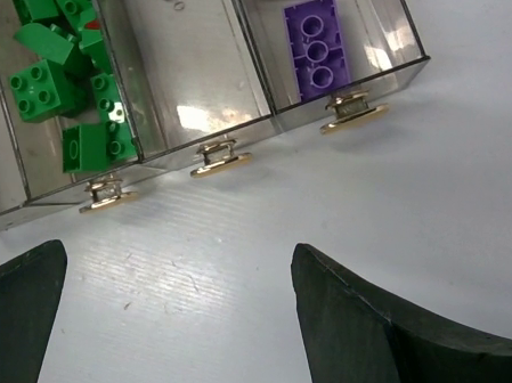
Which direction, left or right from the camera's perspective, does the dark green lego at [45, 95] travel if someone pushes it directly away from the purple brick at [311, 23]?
left
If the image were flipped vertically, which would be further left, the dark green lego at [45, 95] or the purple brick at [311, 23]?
the dark green lego
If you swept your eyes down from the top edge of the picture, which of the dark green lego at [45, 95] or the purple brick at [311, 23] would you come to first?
the purple brick
